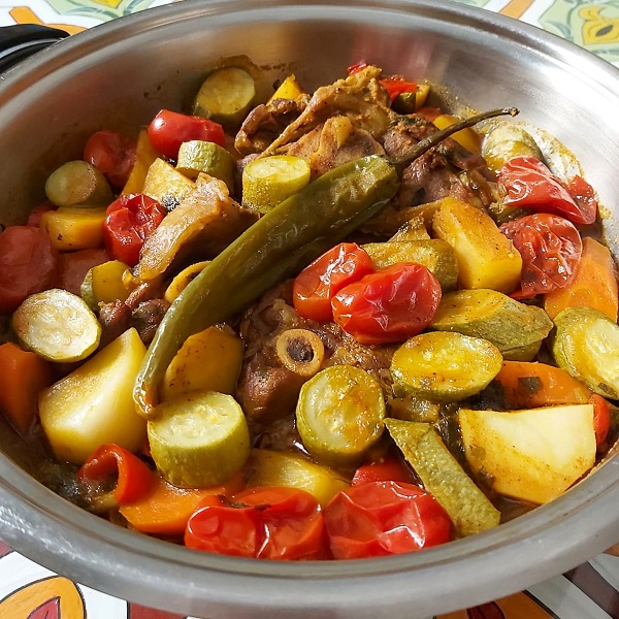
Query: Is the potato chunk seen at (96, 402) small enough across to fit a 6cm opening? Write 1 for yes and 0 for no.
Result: 1
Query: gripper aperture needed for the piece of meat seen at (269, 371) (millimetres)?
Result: about 54mm
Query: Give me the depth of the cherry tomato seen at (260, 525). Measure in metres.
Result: about 0.314m
